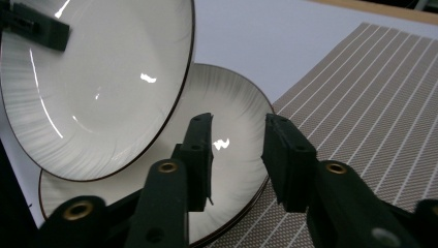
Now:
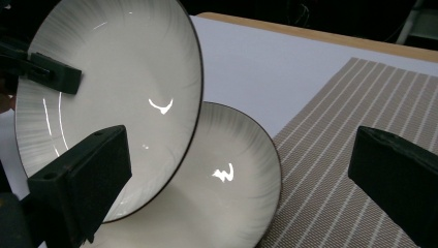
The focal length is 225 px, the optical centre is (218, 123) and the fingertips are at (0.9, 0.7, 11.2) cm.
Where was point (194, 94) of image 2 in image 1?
[185, 48]
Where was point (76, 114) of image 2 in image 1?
[65, 72]
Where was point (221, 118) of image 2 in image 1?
[218, 81]
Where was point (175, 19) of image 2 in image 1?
out of view
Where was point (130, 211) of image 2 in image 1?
[118, 168]
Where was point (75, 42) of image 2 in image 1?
out of view
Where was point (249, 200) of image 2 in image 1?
[242, 164]
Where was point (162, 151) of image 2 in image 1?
[152, 110]
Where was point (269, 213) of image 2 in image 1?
[261, 176]
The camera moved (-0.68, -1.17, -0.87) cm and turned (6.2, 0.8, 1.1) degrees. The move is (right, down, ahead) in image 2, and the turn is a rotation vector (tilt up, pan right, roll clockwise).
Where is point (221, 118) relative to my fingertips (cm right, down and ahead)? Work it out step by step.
Match in image 1: (218, 81)
Lens distortion: small
Corrected for the turn = (218, 81) rotated by (-6.2, -0.8, -1.1) degrees = (214, 106)
Disparity in y = 106 - 118 = -12 px
Pixels from centre = 106 - 123 = -17 px
Depth = (focal length * move down - pixels from centre * move ahead) / disparity = (225 * (-1.17) - (-17) * (-0.87)) / (-12) = (-263.25 - 14.79) / (-12) = -278.04 / (-12) = 23.2 cm
Right of the camera = (x - centre x) * depth / focal length = (221 - 218) * 23.2 / 225 = 0.3 cm
Down from the camera = (y - centre y) * depth / focal length = (118 - 123) * 23.2 / 225 = -0.5 cm
From the fingertips = (right, down, depth) - fingertips = (0.3, -0.5, 23.2) - (0.9, 0.7, 11.2) = (-0.6, -1.2, 12.0) cm
If I closed now, would that point be between the fingertips? no
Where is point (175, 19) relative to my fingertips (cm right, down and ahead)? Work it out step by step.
Match in image 1: out of view, so can't triangulate
Estimated depth: about 15.1 cm
Right of the camera = (x - centre x) * depth / focal length = (175 - 218) * 15.1 / 225 = -2.9 cm
Down from the camera = (y - centre y) * depth / focal length = (19 - 123) * 15.1 / 225 = -7.0 cm
From the fingertips = (right, down, depth) - fingertips = (-2.9, -7.0, 15.1) - (0.9, 0.7, 11.2) = (-3.8, -7.7, 3.9) cm
If I closed now, would that point be between the fingertips? no
